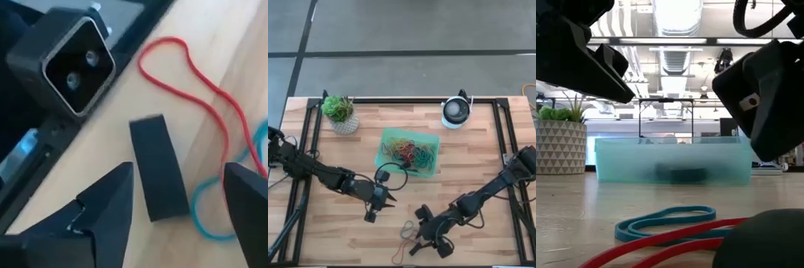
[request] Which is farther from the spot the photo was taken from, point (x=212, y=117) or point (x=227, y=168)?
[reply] Out of point (x=212, y=117) and point (x=227, y=168), the one further from the camera is point (x=212, y=117).
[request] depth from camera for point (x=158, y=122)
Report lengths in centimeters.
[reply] Point (x=158, y=122) has a depth from the camera of 14.5 cm.
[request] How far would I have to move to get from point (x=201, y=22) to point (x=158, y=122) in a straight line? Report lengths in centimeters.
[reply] The direct distance between point (x=201, y=22) and point (x=158, y=122) works out to 9.9 cm.
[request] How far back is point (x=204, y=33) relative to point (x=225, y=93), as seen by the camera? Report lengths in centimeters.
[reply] The range offset of point (x=204, y=33) beyond point (x=225, y=93) is 3.1 cm.
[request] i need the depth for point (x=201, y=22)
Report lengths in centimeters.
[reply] Along the camera's viewing axis, point (x=201, y=22) is 20.0 cm out.
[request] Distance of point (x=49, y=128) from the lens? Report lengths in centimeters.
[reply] Point (x=49, y=128) appears at a camera distance of 17.7 cm.
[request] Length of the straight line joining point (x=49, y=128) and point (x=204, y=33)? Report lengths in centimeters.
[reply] The actual distance between point (x=49, y=128) and point (x=204, y=33) is close to 12.2 cm.
